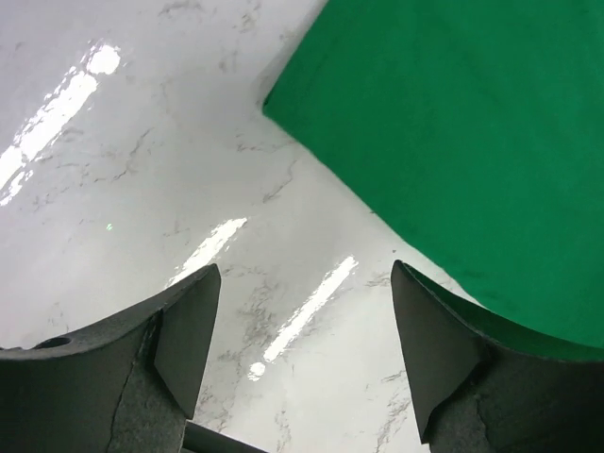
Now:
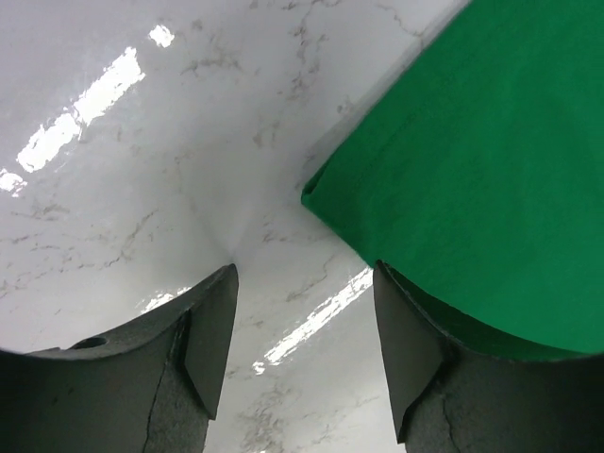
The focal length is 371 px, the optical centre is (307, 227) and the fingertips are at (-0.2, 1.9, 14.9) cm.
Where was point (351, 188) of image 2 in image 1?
[299, 99]
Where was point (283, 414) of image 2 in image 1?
[275, 308]
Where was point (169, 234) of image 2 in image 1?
[163, 148]
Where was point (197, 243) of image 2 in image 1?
[186, 155]
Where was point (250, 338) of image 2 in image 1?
[238, 240]
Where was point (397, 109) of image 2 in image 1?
[325, 34]
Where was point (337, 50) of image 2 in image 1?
out of view
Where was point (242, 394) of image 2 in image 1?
[238, 290]
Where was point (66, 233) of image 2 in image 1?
[82, 152]
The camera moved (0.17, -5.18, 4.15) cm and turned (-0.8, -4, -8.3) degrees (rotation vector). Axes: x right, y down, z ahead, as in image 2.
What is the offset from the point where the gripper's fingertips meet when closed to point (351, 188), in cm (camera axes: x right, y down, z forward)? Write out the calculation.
Same point in image 1: (299, 99)
Lens distortion: small
Corrected for the turn = (299, 99) rotated by (0.8, 4, 8.3) degrees = (344, 95)
Shift in y = 95 − 188 = -93 px
Pixels from centre = 95 − 227 = -132 px
Depth = (focal length × move down − pixels from centre × move ahead) / shift = (371 × (-5.18) − (-132) × 4.15) / (-93) = (-1921.78 − (-547.8)) / (-93) = -1373.98 / (-93) = 14.8 cm
Right of the camera = (x − centre x) × depth / focal length = (351 − 307) × 14.8 / 371 = 1.8 cm
Down from the camera = (y − centre y) × depth / focal length = (188 − 227) × 14.8 / 371 = -1.6 cm
Offset = (right, down, depth) − fingertips = (1.8, -1.6, 14.8) − (-0.2, 1.9, 14.9) = (2.0, -3.5, -0.1) cm
Would closing now pinch that exact spot? no
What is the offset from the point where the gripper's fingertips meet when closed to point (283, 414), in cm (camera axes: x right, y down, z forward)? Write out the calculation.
Same point in image 1: (275, 308)
Lens distortion: small
Corrected for the turn = (275, 308) rotated by (0.8, 4, 8.3) degrees = (290, 299)
Shift in y = 299 − 414 = -115 px
Pixels from centre = 299 − 227 = 72 px
Depth = (focal length × move down − pixels from centre × move ahead) / shift = (371 × (-5.18) − 72 × 4.15) / (-115) = (-1921.78 − 298.8) / (-115) = -2220.58 / (-115) = 19.3 cm
Right of the camera = (x − centre x) × depth / focal length = (283 − 307) × 19.3 / 371 = -1.2 cm
Down from the camera = (y − centre y) × depth / focal length = (414 − 227) × 19.3 / 371 = 9.7 cm
Offset = (right, down, depth) − fingertips = (-1.2, 9.7, 19.3) − (-0.2, 1.9, 14.9) = (-1.0, 7.8, 4.4) cm
Would closing now pinch that exact spot? no
